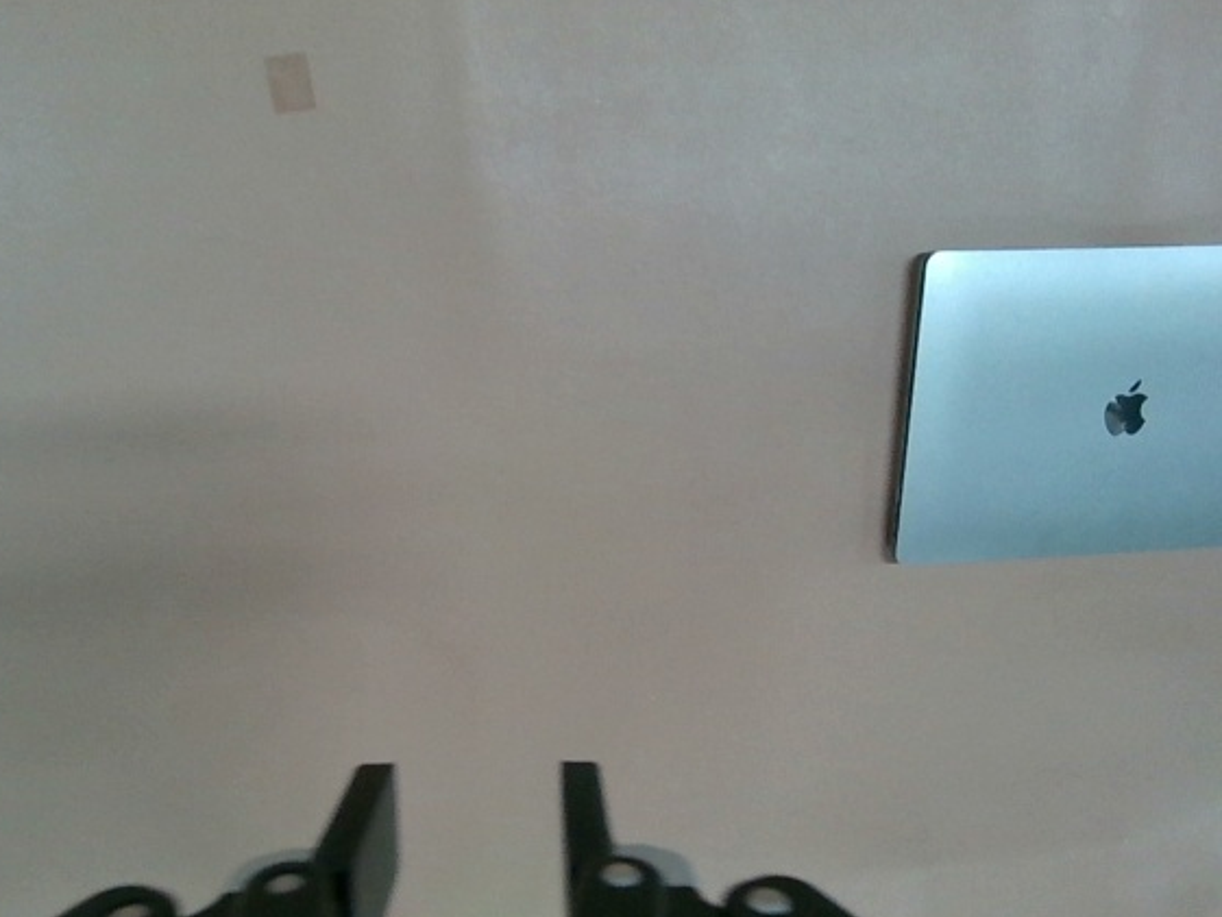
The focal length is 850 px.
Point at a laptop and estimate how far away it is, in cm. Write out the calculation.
Pixel: (1064, 367)
Opposite edges: (1055, 249), (1055, 556)
Size in pixels = 556 - 249 = 307 px
Actual size ~ 21.2 cm
Depth = focal length * actual size / size in pixels = 850 * 21.2 / 307 = 58.7 cm
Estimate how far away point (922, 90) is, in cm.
50.6
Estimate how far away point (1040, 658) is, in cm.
62.4
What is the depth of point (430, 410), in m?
0.531
